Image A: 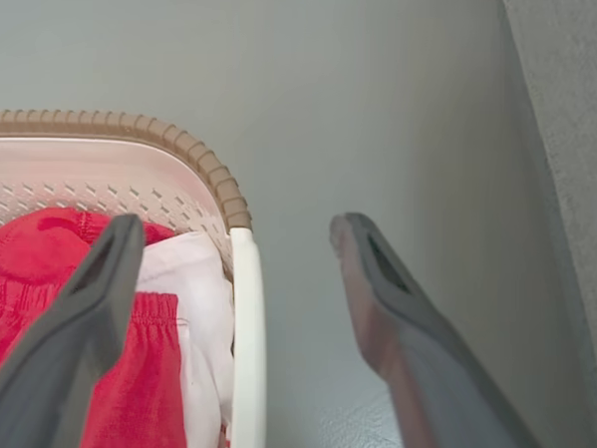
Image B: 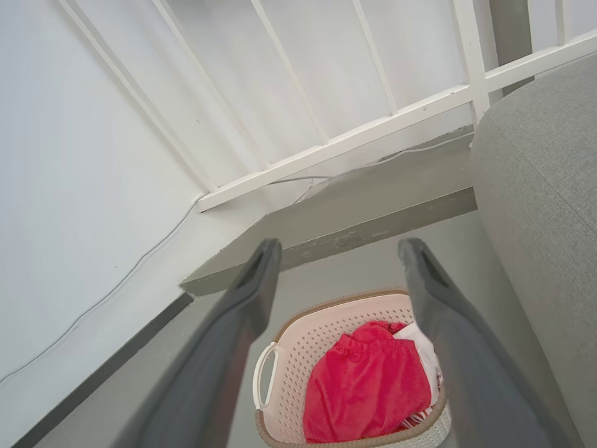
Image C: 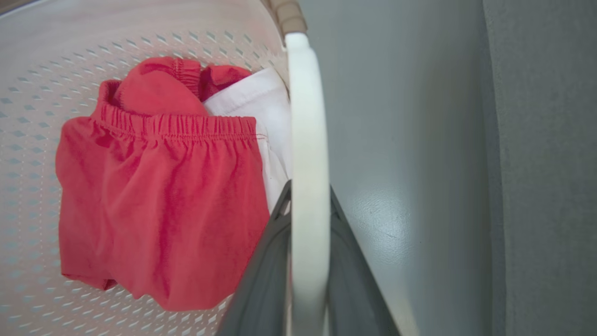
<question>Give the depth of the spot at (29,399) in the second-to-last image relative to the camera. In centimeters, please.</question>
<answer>89.2 centimeters</answer>
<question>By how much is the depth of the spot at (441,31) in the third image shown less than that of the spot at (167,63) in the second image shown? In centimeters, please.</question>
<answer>67.1 centimeters</answer>
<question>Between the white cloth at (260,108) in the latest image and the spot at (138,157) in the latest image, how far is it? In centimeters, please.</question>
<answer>9.0 centimeters</answer>
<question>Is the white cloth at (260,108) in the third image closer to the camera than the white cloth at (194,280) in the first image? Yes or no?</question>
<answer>yes</answer>
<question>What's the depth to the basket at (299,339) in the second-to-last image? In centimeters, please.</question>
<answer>56.7 centimeters</answer>
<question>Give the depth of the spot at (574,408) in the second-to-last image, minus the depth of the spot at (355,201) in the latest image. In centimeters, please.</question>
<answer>6.0 centimeters</answer>
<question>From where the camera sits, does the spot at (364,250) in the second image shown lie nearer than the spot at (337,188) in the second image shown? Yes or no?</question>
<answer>yes</answer>
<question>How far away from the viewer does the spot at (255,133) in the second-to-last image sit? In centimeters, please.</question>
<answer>107.6 centimeters</answer>
